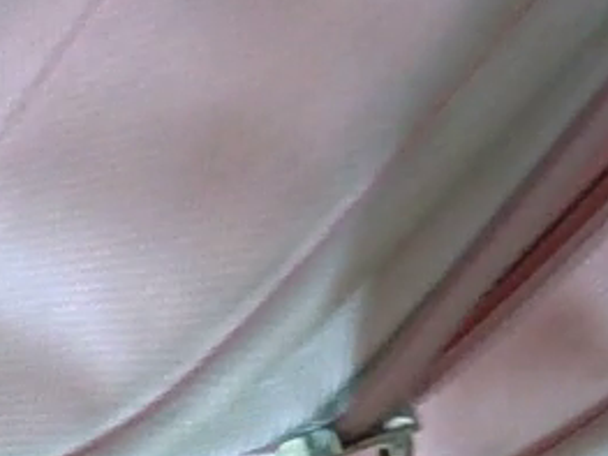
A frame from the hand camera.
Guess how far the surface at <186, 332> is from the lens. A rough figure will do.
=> The distance between the lens and the surface at <186, 332> is 9 cm.
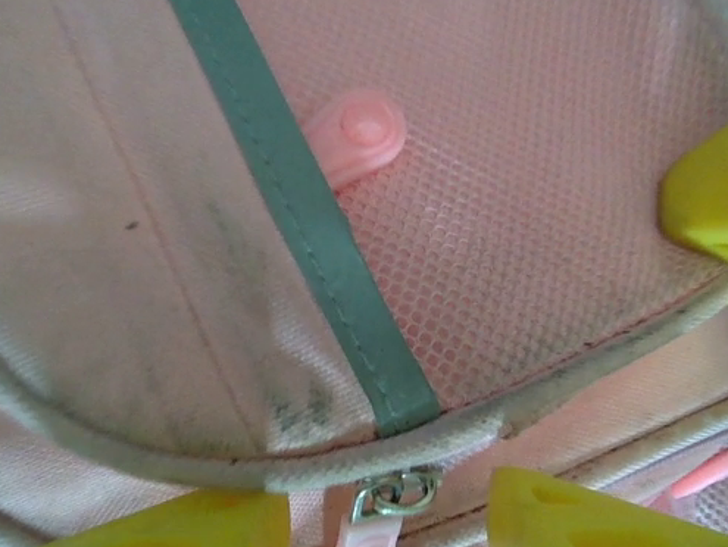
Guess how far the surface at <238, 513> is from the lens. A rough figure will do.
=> The distance between the lens and the surface at <238, 513> is 7 cm.
